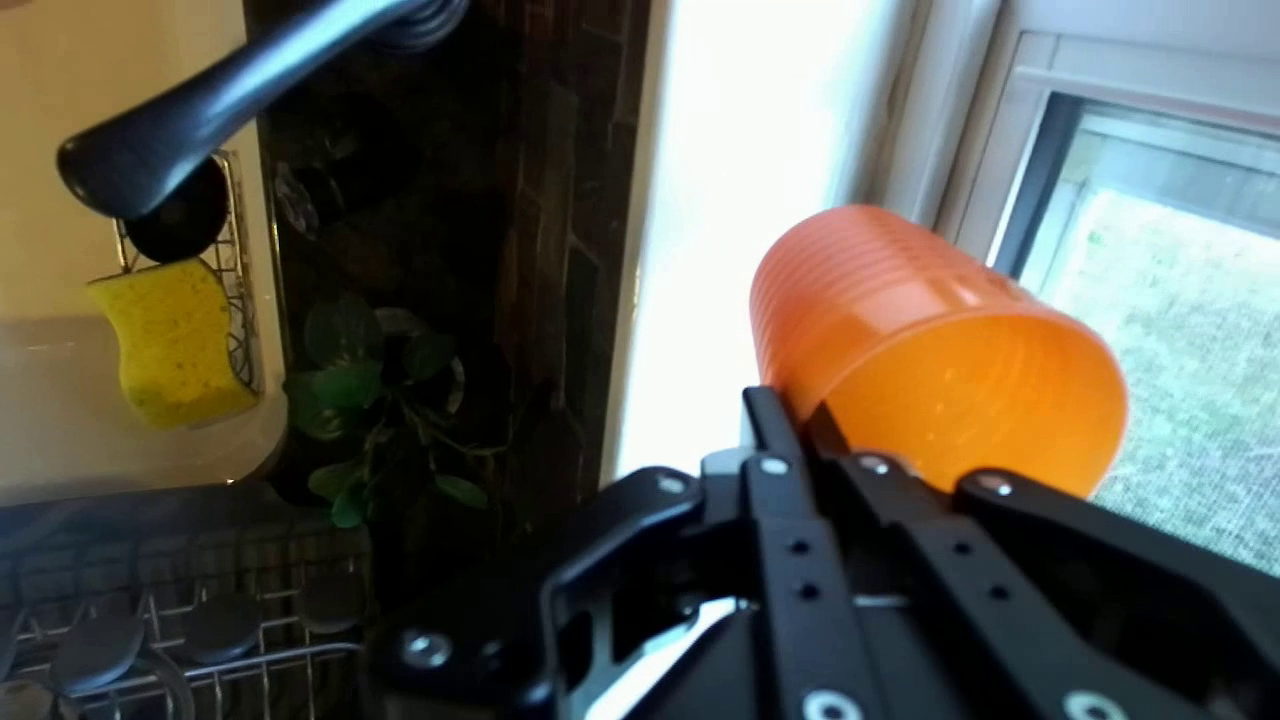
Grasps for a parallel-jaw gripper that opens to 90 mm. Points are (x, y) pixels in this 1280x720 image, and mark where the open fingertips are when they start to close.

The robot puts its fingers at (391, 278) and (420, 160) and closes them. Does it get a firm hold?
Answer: No

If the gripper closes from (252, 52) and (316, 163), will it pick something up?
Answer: No

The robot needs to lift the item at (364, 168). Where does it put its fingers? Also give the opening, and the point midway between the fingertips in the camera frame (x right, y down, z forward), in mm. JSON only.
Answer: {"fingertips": [[331, 122], [387, 221]], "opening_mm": 53, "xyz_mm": [-140, -93, 362]}

